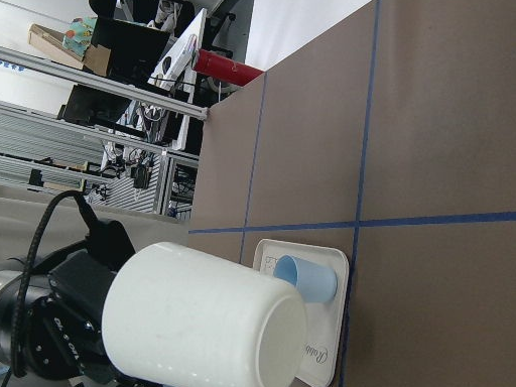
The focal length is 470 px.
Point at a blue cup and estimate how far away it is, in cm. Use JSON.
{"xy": [313, 279], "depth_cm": 71.8}
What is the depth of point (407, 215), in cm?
64.2
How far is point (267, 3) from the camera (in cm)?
150.4
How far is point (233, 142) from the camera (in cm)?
126.9
